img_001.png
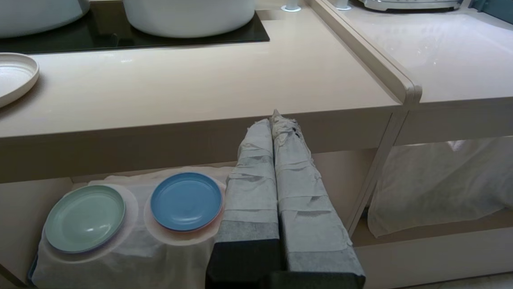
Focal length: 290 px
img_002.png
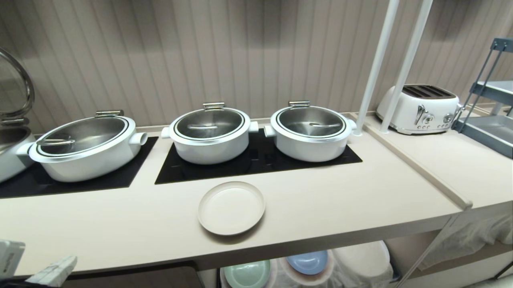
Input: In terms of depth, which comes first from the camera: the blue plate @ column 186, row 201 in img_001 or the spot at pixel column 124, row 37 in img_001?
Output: The spot at pixel column 124, row 37 in img_001.
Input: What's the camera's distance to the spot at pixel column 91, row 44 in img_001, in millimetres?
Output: 616 millimeters.
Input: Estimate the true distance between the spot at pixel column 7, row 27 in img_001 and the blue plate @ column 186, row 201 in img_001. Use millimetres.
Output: 577 millimeters.
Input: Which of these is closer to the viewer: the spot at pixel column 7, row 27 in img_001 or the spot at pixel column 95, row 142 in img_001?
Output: The spot at pixel column 95, row 142 in img_001.
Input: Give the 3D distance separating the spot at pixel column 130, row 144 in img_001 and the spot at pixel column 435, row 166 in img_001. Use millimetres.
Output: 762 millimeters.
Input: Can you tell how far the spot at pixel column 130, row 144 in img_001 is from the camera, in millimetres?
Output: 431 millimeters.
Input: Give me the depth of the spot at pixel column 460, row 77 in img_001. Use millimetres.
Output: 547 millimeters.
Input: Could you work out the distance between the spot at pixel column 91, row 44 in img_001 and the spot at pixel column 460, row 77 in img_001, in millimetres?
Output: 754 millimeters.
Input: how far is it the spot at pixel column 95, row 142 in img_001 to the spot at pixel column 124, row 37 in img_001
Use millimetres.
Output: 342 millimeters.
